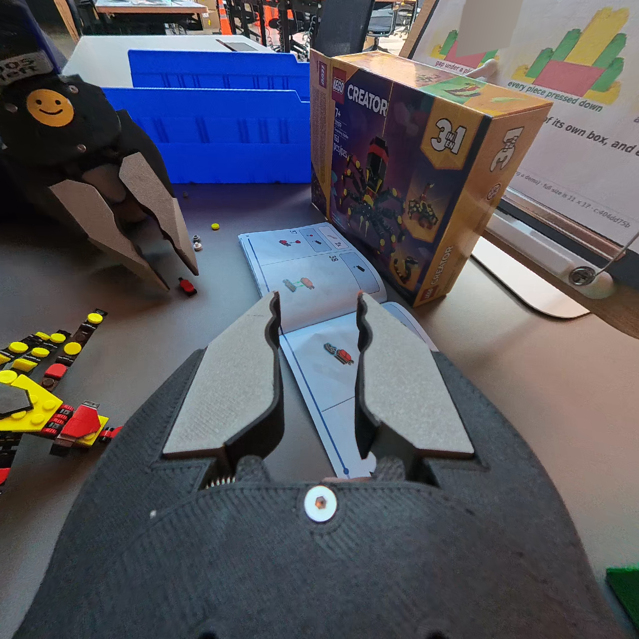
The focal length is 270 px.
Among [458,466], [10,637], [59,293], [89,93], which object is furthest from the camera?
[59,293]

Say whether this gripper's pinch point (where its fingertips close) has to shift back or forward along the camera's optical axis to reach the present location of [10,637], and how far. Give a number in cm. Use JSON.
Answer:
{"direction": "back", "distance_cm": 3.9}

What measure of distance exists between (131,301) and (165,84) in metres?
0.41

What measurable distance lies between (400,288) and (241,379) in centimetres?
19.0

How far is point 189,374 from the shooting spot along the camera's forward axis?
0.08 meters

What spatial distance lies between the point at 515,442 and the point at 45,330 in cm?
30.2

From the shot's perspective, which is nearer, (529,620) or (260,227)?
(529,620)

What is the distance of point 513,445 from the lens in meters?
0.06

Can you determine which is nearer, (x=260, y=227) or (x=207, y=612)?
(x=207, y=612)

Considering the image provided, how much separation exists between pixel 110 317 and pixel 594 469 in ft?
1.16

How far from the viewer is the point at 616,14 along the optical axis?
15.8cm

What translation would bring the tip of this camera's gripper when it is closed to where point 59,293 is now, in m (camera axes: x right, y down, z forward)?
(-0.228, -0.009, 0.083)

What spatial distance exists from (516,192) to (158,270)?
1.011ft

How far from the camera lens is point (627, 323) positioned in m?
0.16

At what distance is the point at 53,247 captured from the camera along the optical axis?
273mm

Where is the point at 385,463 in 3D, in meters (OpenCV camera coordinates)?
(0.015, 0.032, 0.060)

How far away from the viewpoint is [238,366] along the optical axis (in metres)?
0.09

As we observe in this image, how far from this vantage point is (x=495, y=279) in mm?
261

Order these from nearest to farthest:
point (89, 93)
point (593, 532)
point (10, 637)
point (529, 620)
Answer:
1. point (529, 620)
2. point (10, 637)
3. point (593, 532)
4. point (89, 93)

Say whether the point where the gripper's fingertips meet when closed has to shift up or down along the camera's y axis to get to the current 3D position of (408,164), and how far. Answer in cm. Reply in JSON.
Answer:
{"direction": "up", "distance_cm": 8.9}

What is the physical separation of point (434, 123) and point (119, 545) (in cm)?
20.9

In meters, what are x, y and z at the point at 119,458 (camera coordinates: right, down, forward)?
(-0.045, 0.031, 0.061)

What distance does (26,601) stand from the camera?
0.396 feet

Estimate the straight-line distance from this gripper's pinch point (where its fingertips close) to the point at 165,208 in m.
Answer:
0.16

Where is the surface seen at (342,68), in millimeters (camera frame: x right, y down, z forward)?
(17, -189, 202)

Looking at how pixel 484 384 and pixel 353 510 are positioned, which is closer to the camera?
pixel 353 510

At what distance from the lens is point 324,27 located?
4.179 feet
